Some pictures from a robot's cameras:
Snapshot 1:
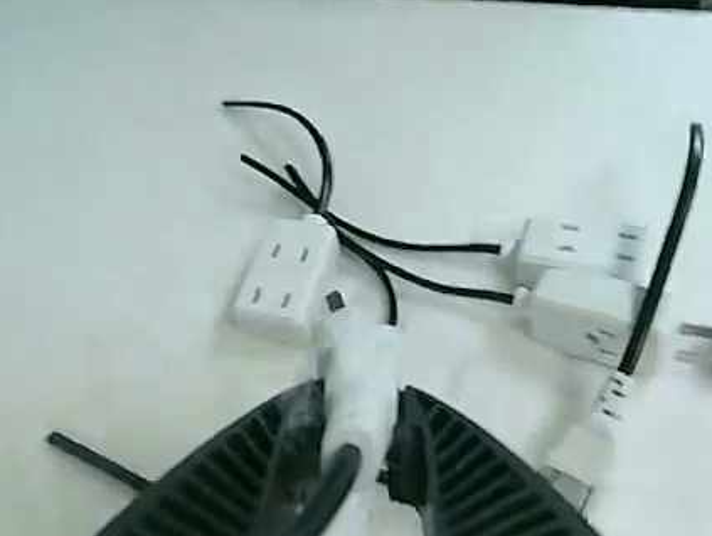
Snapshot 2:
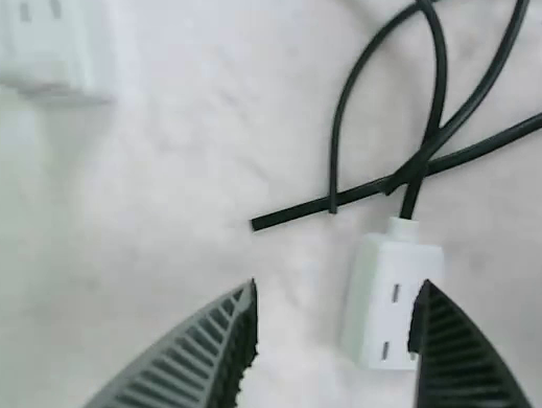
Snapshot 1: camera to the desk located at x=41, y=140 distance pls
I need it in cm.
40.2 cm
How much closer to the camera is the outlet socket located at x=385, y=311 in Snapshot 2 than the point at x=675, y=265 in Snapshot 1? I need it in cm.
13.0 cm
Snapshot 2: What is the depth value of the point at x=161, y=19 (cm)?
16.2 cm
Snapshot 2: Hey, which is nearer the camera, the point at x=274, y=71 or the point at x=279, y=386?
The point at x=274, y=71
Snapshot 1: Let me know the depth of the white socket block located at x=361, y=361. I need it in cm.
12.9 cm
